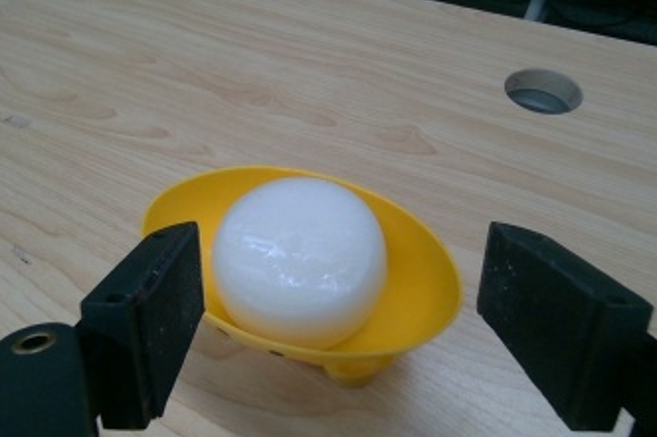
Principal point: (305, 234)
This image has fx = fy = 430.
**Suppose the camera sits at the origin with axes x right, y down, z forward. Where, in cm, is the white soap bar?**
(-0.2, 0.3, 15.2)

